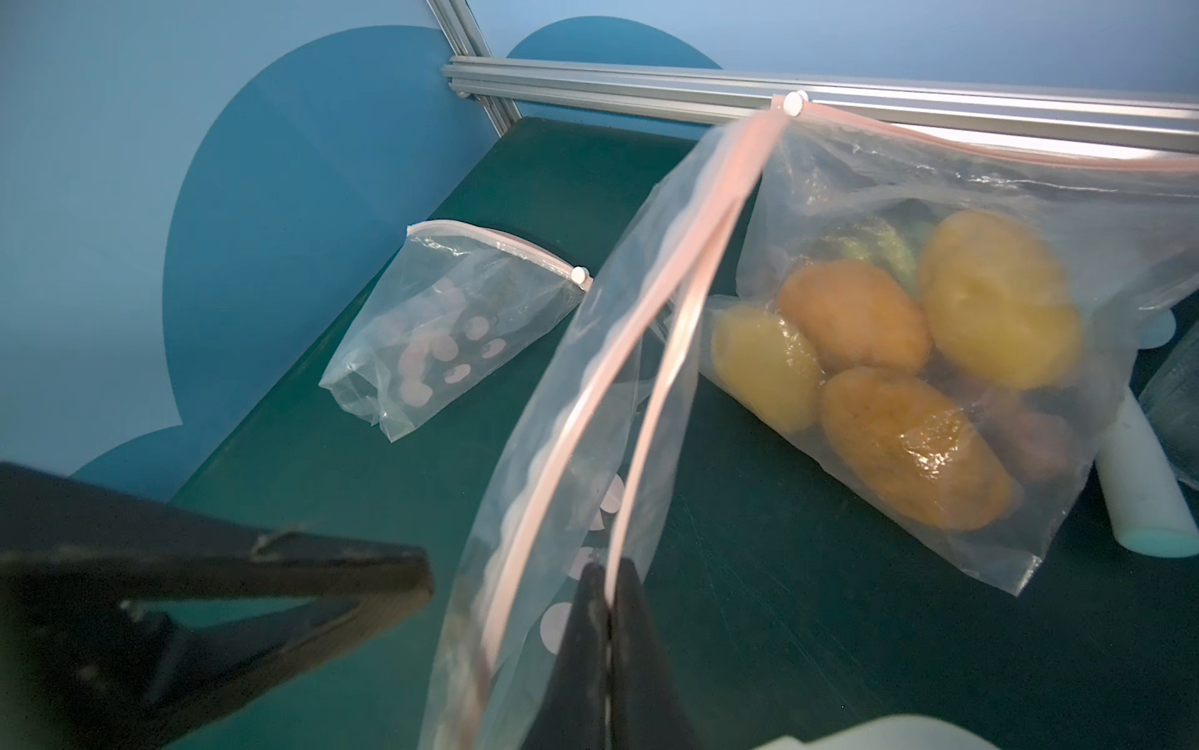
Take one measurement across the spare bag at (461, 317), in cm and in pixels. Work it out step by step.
Physical span ≈ 21.8 cm
Edges: (387, 439), (512, 235)
Span in pixels = √((512 − 387)² + (439 − 235)²) = 239 px
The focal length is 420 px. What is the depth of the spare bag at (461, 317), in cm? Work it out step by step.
Depth = focal length × physical span / span in pixels = 420 × 21.8 / 239 = 38.3 cm
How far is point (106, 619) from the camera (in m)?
0.081
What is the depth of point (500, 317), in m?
0.406
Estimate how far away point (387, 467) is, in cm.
38.0
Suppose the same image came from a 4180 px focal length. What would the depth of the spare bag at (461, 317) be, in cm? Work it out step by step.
Depth = focal length × physical span / span in pixels = 4180 × 21.8 / 239 = 381.3 cm
